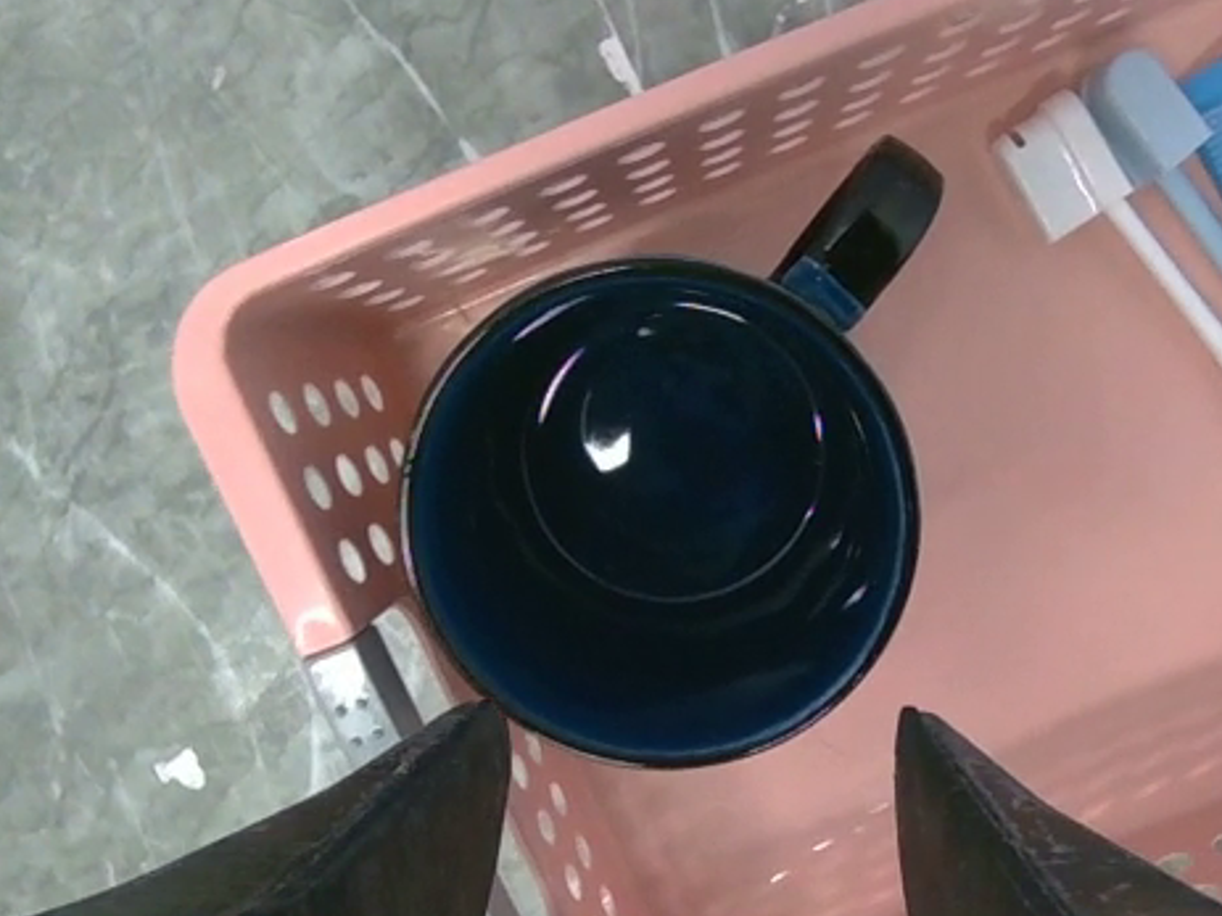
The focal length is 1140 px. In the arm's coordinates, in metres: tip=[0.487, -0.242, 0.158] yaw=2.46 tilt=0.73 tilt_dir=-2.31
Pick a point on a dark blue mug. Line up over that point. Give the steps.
Dark blue mug: pixel (658, 471)
Where the gripper would land: (691, 586)
Offset right in the image ≈ -0.008 m
Offset up in the image ≈ 0.027 m
Image right, in the arm's axes = (cos(yaw), sin(yaw)) = (cos(2.46), sin(2.46)) = (-0.777, 0.630)
Image up, in the arm's axes = (-sin(yaw), cos(yaw)) = (-0.630, -0.777)
Move = offset right × image right + offset up × image up = -0.008 × (-0.777, 0.630) + 0.027 × (-0.630, -0.777) = (-0.011, -0.026) m
Target = tip + move = (0.487, -0.242) + (-0.011, -0.026) = (0.476, -0.268) m
Length of the move = √((-0.011)² + (-0.026)²) = 0.028 m
Lined up already (within 0.02 m)? 0.028 ≥ 0.02, so no
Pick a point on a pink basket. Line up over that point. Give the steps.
Pink basket: pixel (1154, 637)
Where the gripper would land: (691, 586)
Offset right in the image ≈ 0.119 m
Offset up in the image ≈ -0.014 m
Image right, in the arm's axes = (cos(yaw), sin(yaw)) = (cos(2.46), sin(2.46)) = (-0.777, 0.630)
Image up, in the arm's axes = (-sin(yaw), cos(yaw)) = (-0.630, -0.777)
Move = offset right × image right + offset up × image up = 0.119 × (-0.777, 0.630) + (-0.014) × (-0.630, -0.777) = (-0.084, 0.086) m
Target = tip + move = (0.487, -0.242) + (-0.084, 0.086) = (0.403, -0.156) m
Length of the move = √((-0.084)² + 0.086²) = 0.120 m
Lined up already (within 0.02 m)? 0.120 ≥ 0.02, so no
